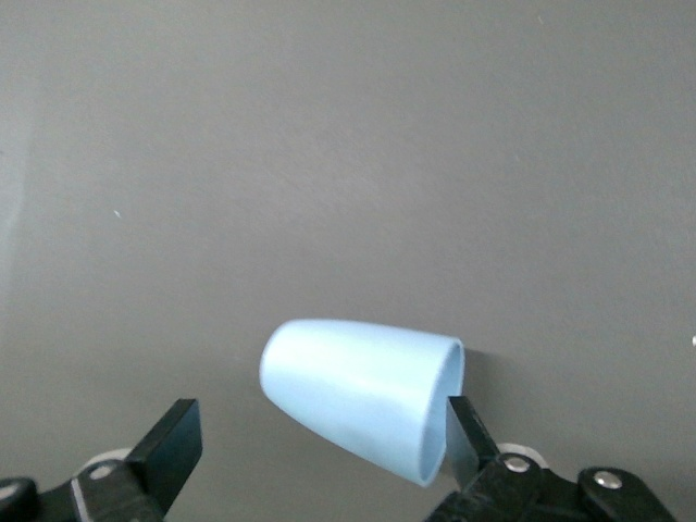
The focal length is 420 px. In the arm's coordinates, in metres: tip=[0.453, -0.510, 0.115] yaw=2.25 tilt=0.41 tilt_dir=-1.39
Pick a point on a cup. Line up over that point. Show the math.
Cup: pixel (371, 386)
Going straight down, the gripper lands at: (365, 399)
Error right in the picture ≈ 0.003 m
Error up in the picture ≈ 0.007 m
Picture right, in the arm's axes = (cos(yaw), sin(yaw)) = (cos(2.25), sin(2.25)) = (-0.628, 0.778)
Picture up, in the arm's axes = (-sin(yaw), cos(yaw)) = (-0.778, -0.628)
Move = error right × picture right + error up × picture up = 0.003 × (-0.628, 0.778) + 0.007 × (-0.778, -0.628) = (-0.007, -0.002) m
Goal = tip + move = (0.453, -0.510) + (-0.007, -0.002) = (0.446, -0.512) m
Length of the move = √((-0.007)² + (-0.002)²) = 0.007 m
Lined up before the move (within 0.02 m)? 0.007 < 0.02, so yes
